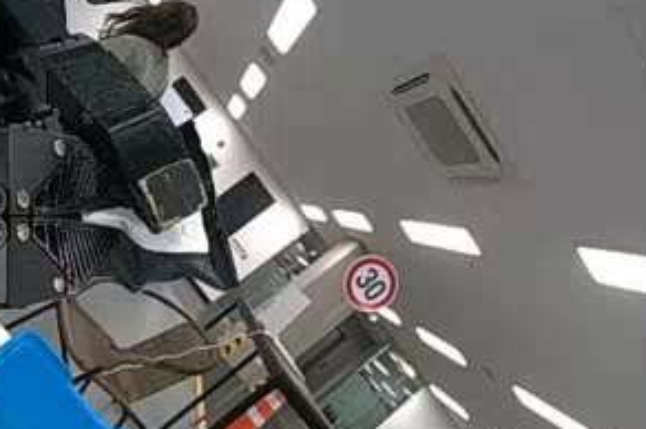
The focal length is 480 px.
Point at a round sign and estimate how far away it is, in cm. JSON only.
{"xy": [370, 284], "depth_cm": 380.4}
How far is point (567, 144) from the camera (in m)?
2.491
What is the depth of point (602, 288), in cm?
298.8
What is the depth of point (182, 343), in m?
1.942
